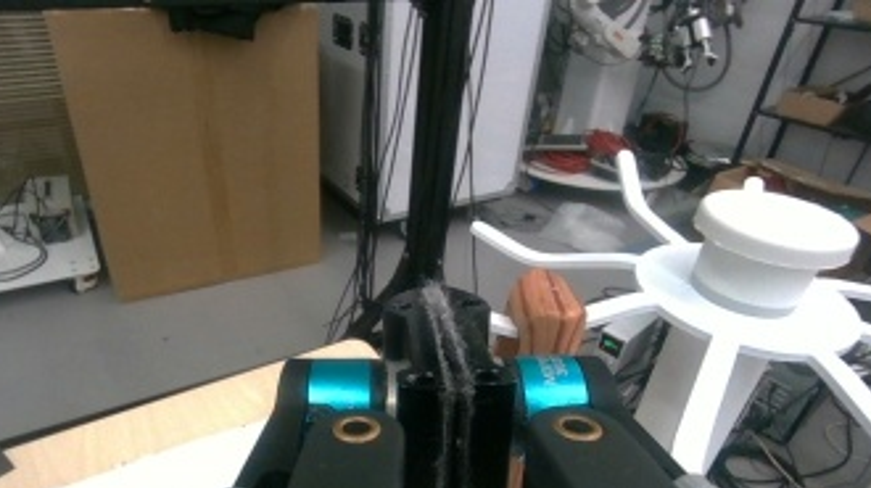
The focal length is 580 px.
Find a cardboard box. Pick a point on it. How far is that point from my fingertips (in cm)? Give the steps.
Where the fingertips would meet: at (418, 348), depth ≈ 11.2 cm
Cardboard box: at (191, 101), depth ≈ 164.8 cm
Forward = object depth - fingertip depth = 164.8 - 11.2 = 153.6 cm
Right of the fingertips ≈ -53.3 cm
Down from the fingertips ≈ -62.2 cm
Distance = sqrt(forward^2 + right^2 + down^2) = sqrt(153.6^2 + (-53.3)^2 + (-62.2)^2) = 174.1 cm
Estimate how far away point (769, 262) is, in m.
0.097
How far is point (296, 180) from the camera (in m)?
1.943
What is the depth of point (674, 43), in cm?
240.4
